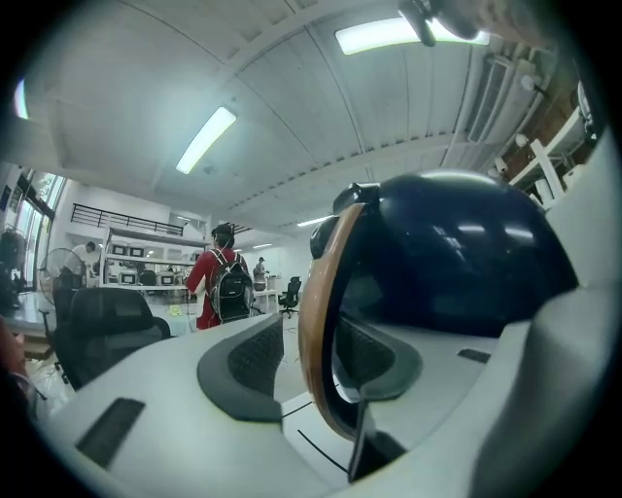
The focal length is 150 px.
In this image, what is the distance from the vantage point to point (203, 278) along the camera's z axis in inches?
39.35

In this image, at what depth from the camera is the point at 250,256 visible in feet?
17.686

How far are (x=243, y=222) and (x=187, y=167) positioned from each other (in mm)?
2548

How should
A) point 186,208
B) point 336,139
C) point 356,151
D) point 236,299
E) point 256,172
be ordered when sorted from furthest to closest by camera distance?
point 186,208
point 256,172
point 356,151
point 336,139
point 236,299

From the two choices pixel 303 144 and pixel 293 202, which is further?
pixel 293 202

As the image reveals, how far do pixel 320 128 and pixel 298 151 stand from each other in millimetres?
474

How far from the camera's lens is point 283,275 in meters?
5.100

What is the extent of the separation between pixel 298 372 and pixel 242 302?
1.188 m

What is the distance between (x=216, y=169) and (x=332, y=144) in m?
1.628

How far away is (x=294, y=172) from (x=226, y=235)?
1.746 metres

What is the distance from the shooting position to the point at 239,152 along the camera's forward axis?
176.9 cm

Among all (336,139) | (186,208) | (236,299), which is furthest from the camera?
(186,208)

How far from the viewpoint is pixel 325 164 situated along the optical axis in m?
2.277

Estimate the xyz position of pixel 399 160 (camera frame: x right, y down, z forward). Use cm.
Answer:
(158.3, -146.2, 212.5)

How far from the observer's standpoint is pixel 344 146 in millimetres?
1873

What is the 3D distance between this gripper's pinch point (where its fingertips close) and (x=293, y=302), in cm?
385.4

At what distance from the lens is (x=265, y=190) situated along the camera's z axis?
2.848m

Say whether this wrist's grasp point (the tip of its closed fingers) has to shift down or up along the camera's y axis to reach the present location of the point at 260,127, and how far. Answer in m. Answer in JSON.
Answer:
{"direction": "up", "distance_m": 1.460}

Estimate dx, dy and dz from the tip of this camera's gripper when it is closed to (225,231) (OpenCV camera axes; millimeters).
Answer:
(-767, -175, 1116)

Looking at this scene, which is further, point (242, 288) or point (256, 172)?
point (256, 172)

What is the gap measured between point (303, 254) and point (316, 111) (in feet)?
13.208

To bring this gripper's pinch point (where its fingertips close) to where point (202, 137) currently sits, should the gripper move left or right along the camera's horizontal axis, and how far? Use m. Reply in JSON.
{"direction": "left", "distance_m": 1.063}

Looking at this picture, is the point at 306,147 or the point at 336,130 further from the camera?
the point at 306,147

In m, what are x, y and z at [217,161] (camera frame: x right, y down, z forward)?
(-1.410, -1.262, 1.851)

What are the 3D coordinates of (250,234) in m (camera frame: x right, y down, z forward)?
(-2.161, -0.345, 5.124)

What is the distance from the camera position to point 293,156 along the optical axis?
6.609ft

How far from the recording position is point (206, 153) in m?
1.630
